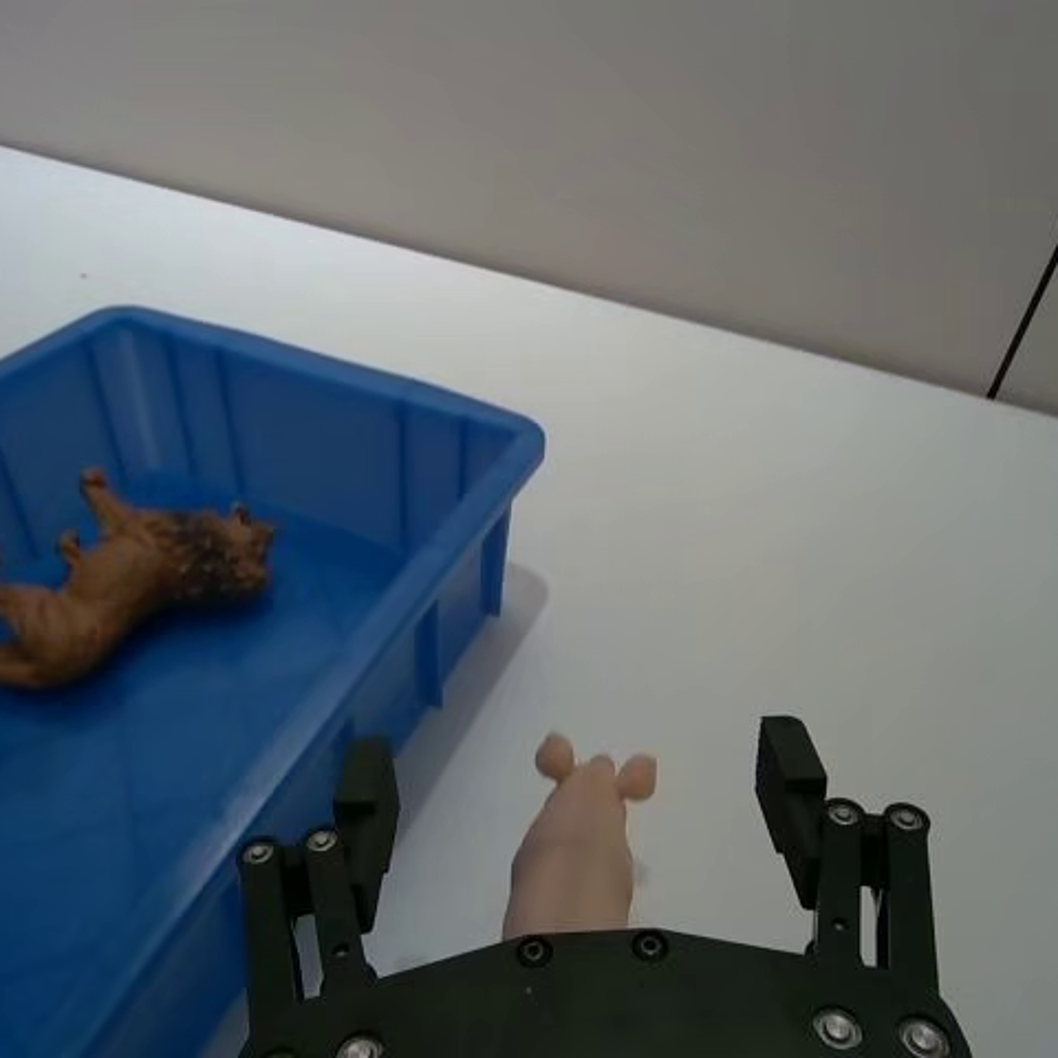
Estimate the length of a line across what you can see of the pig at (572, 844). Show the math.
Real span ≈ 2.8 cm
Opposite edges: (524, 835), (632, 856)
Span in the image = √((632 - 524)² + (856 - 835)²) = 110 px
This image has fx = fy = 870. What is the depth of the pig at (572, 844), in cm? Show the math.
Depth = focal length × real span / span in the image = 870 × 2.8 / 110 = 22.1 cm
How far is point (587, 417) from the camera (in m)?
0.439
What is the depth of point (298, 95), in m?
0.537
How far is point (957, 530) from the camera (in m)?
0.400
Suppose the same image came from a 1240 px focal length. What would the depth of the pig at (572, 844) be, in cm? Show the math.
Depth = focal length × real span / span in the image = 1240 × 2.8 / 110 = 31.6 cm
